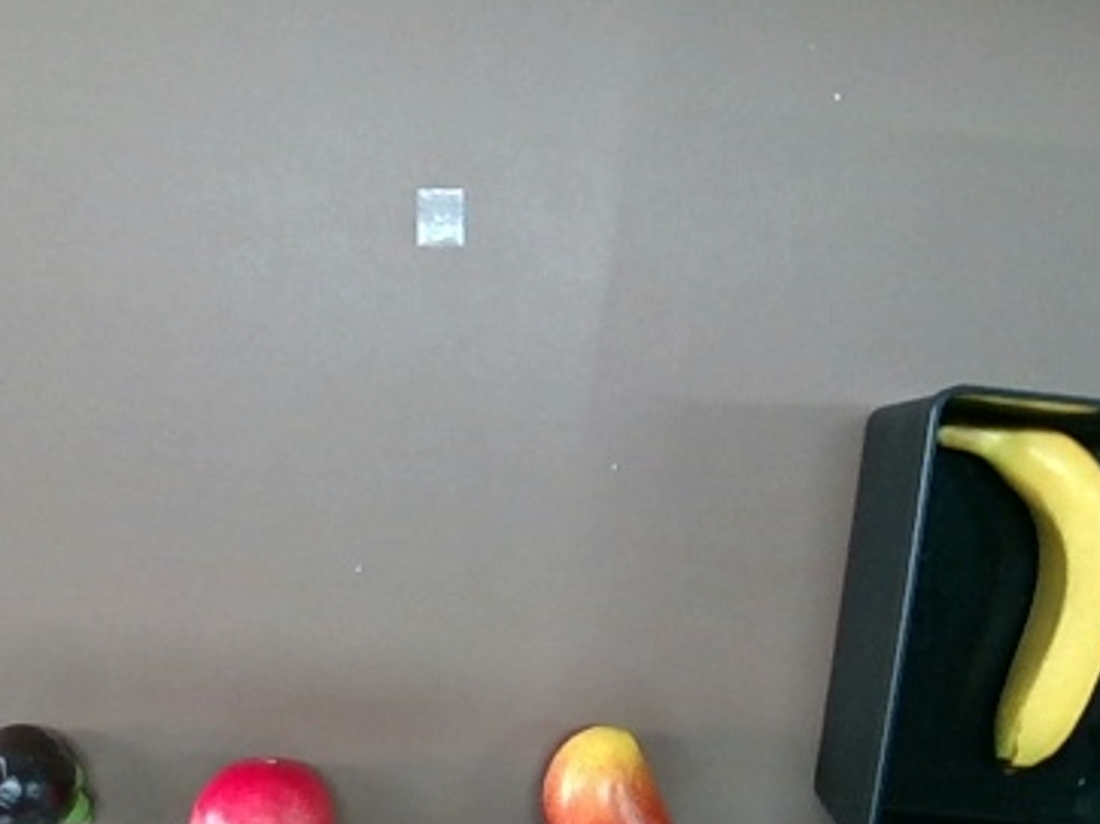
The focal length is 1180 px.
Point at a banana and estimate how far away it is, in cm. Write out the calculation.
Position in the image: (1065, 646)
Edge pixels: (1023, 430), (1076, 721)
Size in pixels = √((1076 - 1023)² + (721 - 430)²) = 296 px
True size ≈ 15.4 cm
Distance = focal length · true size / size in pixels = 1180 · 15.4 / 296 = 61.4 cm
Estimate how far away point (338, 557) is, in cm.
63.9
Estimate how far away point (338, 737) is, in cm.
65.0
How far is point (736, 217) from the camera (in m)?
0.619
